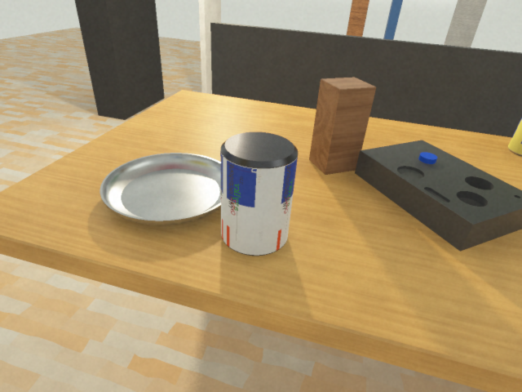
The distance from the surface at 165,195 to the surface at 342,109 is 25.9 cm.
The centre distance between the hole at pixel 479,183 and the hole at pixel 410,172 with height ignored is 8.4 cm.
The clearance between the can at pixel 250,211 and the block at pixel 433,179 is 16.5 cm.
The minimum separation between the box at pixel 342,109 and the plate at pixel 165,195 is 13.9 cm.
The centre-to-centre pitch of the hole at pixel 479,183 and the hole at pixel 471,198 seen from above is 4.8 cm.
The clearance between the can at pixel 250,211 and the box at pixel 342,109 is 14.3 cm.
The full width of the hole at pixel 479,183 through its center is 3.4 cm.
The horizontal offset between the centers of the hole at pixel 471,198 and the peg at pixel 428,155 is 9.8 cm.
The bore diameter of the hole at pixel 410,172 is 3.4 cm.
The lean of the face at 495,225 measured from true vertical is 0°.
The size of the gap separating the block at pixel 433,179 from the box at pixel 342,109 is 0.6 cm.
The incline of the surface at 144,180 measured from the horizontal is 0°.
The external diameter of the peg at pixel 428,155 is 2.3 cm.
